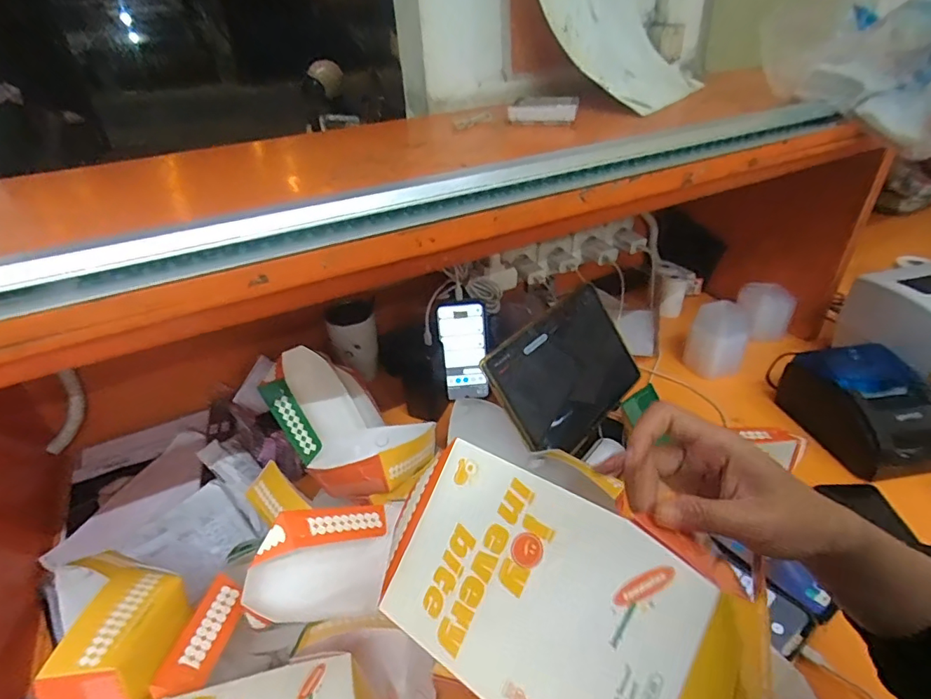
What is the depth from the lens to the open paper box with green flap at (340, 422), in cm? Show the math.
Edge pixels: (264, 383), (414, 474)
Real span parallel to the image plane ≈ 21.0 cm
Span in pixels = √((414 - 264)² + (474 - 383)²) = 175 px
Focal length ≈ 510 px
Depth = focal length · real span / span in pixels = 510 · 21.0 / 175 = 61.2 cm
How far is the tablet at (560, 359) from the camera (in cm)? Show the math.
Edge pixels: (510, 419), (622, 338)
Real span parallel to the image plane ≈ 18.6 cm
Span in pixels = √((622 - 510)² + (419 - 338)²) = 138 px
Depth = focal length · real span / span in pixels = 510 · 18.6 / 138 = 68.7 cm
